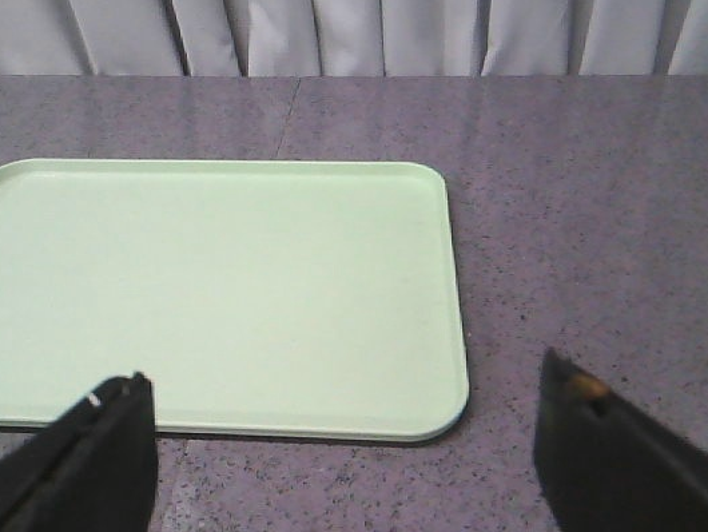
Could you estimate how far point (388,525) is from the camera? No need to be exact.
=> about 31 centimetres
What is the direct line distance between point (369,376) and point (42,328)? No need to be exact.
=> about 21 centimetres
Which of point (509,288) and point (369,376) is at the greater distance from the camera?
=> point (509,288)
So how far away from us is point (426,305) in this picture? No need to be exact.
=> about 42 centimetres
